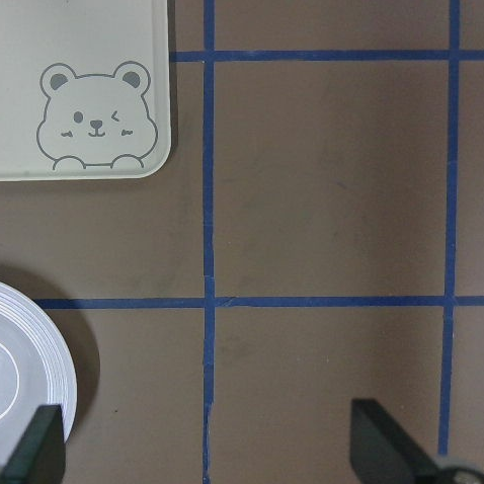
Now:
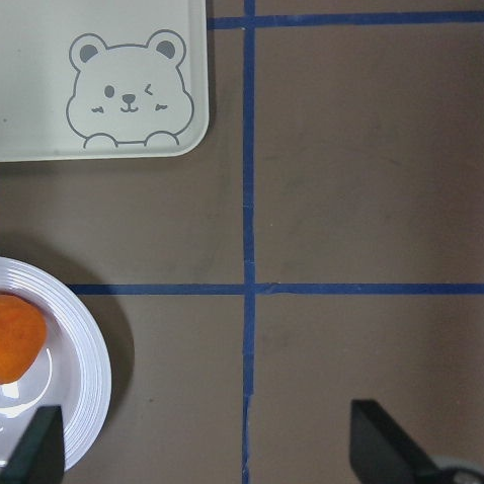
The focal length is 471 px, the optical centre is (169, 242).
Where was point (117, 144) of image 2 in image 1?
[85, 166]
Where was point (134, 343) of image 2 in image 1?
[100, 356]
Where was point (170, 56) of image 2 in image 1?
[135, 85]
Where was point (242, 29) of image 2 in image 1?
[202, 62]
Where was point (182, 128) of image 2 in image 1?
[147, 151]
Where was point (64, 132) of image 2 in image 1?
[34, 154]
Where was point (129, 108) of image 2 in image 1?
[96, 133]
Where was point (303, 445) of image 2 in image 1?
[261, 451]
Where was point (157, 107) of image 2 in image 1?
[123, 133]
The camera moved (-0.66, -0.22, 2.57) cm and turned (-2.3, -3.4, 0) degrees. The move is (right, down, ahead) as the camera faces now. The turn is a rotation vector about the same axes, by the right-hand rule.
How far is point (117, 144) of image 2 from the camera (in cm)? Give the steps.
Same point in image 1: (85, 166)
Lens distortion: small
With the camera's turn undone = (85, 166) rotated by (2.3, 3.4, 0) degrees = (113, 147)
Shift in x = 113 - 117 = -4 px, too small to triangulate
Estimated depth ≈ 42.9 cm
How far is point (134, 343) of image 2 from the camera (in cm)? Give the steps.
Same point in image 1: (100, 356)
Lens distortion: small
With the camera's turn undone = (100, 356) rotated by (2.3, 3.4, 0) degrees = (129, 335)
Shift in y = 335 - 343 = -8 px, too small to triangulate
Estimated depth ≈ 44.9 cm
